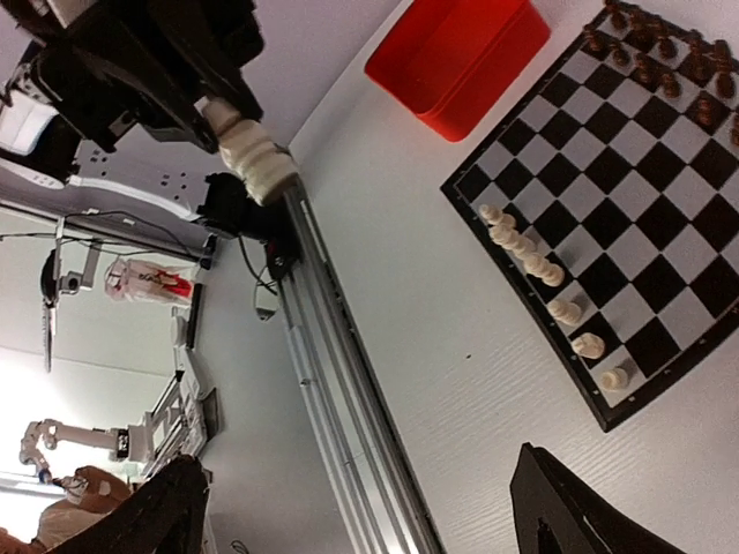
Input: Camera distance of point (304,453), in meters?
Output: The depth is 0.478 m.
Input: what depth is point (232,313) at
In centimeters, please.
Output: 71.5 cm, roughly.
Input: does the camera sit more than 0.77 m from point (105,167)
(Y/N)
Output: N
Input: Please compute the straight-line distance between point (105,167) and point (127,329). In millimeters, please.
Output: Just about 1267 mm.
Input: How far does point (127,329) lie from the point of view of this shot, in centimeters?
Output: Maybe 145.6 cm.
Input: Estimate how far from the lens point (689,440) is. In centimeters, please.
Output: Depth: 19.1 cm.
